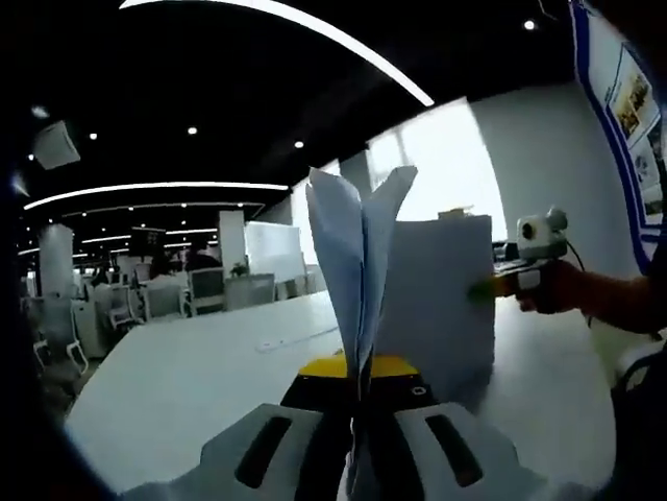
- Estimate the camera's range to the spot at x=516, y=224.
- The depth is 1.832 meters.
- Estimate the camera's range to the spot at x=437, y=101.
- The depth is 2.219 meters.
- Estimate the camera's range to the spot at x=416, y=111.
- The depth is 2.441 meters.
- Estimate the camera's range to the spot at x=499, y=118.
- The depth is 1.725 meters.
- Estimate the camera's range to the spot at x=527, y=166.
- The depth is 1.627 meters.
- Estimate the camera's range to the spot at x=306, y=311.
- The depth is 0.792 meters.
